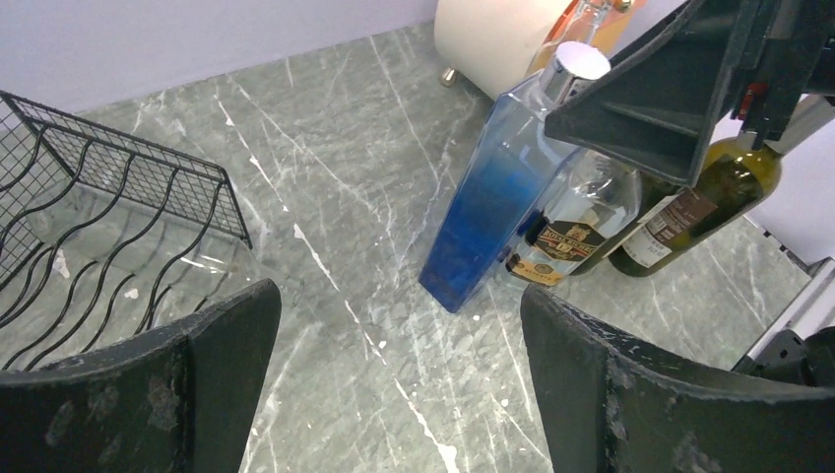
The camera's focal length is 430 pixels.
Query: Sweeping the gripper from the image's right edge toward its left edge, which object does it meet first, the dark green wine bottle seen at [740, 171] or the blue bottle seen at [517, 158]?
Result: The dark green wine bottle
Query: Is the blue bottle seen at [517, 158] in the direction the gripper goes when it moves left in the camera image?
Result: No
